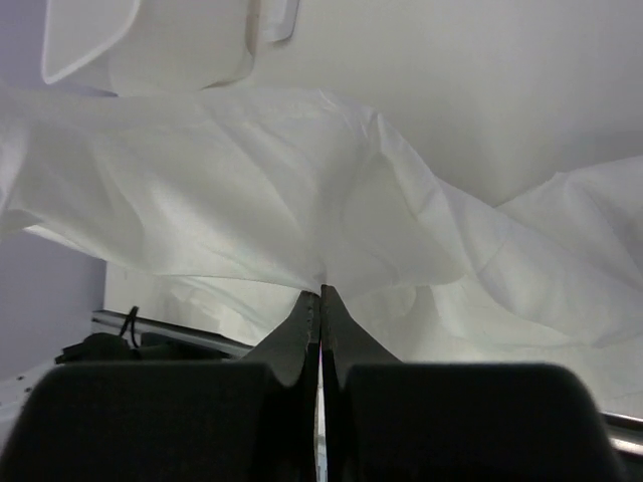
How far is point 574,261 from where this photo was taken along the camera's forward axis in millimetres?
266

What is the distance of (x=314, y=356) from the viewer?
0.087 meters

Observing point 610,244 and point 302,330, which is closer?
point 302,330

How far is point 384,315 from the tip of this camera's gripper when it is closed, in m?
0.228

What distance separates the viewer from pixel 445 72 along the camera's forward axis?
0.354 metres

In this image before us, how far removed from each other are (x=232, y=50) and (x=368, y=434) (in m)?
0.538

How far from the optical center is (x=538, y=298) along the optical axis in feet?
0.877

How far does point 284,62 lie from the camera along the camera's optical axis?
48.4cm

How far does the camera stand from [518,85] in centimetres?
31.5

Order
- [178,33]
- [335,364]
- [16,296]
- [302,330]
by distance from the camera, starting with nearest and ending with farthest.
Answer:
[335,364], [302,330], [178,33], [16,296]

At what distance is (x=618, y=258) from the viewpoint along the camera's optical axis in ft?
0.862

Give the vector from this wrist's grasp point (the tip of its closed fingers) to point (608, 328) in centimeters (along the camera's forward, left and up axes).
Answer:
(10.6, -18.7, -3.5)

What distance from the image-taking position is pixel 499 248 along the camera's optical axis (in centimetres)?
27.7

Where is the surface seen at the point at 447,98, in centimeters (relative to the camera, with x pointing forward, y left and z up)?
(35.1, -11.0, 13.2)

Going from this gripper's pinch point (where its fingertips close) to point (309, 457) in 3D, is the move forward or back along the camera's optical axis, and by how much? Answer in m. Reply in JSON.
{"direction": "back", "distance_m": 0.083}

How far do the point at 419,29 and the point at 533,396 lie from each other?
41.2 centimetres

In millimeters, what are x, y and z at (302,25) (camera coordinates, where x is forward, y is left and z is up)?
(470, 27, 264)

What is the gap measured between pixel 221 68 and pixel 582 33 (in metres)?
0.388

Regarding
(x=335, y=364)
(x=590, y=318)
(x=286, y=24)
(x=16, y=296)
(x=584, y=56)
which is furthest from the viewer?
(x=16, y=296)

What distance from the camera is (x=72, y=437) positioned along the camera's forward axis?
3.1cm

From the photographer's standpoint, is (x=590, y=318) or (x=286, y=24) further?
(x=286, y=24)

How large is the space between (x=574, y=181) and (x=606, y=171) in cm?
2.0

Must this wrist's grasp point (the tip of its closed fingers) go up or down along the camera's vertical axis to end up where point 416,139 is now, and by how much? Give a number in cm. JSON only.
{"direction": "up", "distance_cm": 11.9}

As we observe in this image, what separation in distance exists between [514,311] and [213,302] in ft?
1.272

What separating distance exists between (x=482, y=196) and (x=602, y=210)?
0.277 ft

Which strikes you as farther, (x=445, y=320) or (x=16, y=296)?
(x=16, y=296)

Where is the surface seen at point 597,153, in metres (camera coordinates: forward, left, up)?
(0.279, -0.195, 0.066)
